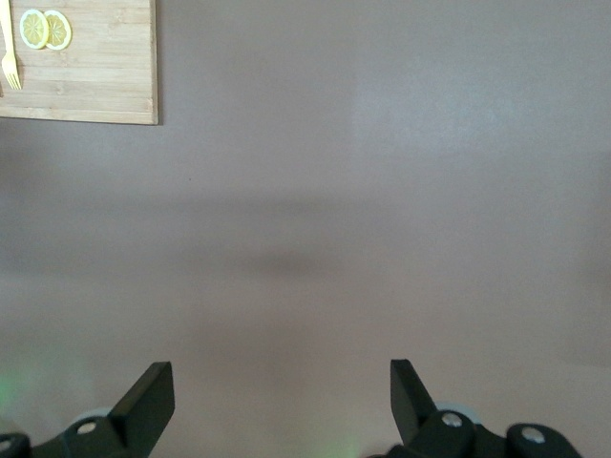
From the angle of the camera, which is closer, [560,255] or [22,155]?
[560,255]

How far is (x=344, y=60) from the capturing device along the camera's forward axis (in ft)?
1.810

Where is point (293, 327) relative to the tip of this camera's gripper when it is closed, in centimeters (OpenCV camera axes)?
(-1.5, 11.3, 49.2)

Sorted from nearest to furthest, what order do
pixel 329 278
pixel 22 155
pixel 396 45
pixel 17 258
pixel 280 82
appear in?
pixel 396 45 → pixel 280 82 → pixel 329 278 → pixel 22 155 → pixel 17 258

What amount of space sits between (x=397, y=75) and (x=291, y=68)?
0.527 feet

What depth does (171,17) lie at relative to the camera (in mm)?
580

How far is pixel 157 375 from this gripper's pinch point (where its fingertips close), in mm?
52

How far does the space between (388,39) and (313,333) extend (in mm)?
487

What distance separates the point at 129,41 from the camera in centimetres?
58.6

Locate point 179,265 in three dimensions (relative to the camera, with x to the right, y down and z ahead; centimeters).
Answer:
(-23.2, 6.4, 66.8)

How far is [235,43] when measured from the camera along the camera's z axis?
1.878 feet

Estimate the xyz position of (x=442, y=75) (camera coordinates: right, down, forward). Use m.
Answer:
(0.196, -0.225, 0.534)

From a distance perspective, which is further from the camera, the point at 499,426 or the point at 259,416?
the point at 259,416

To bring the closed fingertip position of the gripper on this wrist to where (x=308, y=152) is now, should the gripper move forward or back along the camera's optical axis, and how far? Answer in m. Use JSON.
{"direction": "forward", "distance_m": 0.425}

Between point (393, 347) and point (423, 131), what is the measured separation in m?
0.361

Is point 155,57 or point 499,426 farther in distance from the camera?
point 499,426

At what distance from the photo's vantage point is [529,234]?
21.99 inches

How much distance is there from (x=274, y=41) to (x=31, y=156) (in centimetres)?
49.7

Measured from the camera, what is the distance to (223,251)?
2.127 ft

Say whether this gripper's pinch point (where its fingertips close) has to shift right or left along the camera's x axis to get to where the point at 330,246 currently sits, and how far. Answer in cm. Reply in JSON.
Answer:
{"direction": "right", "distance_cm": 4.9}

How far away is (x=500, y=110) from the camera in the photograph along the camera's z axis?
53.0 cm

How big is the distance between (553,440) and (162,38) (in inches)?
26.86

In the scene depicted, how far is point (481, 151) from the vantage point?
0.546 meters

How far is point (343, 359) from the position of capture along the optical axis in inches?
25.70

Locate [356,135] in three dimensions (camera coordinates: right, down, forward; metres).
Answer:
(0.075, -0.146, 0.571)

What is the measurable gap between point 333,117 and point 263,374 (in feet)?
1.554

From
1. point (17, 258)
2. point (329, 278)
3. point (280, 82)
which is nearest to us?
point (280, 82)
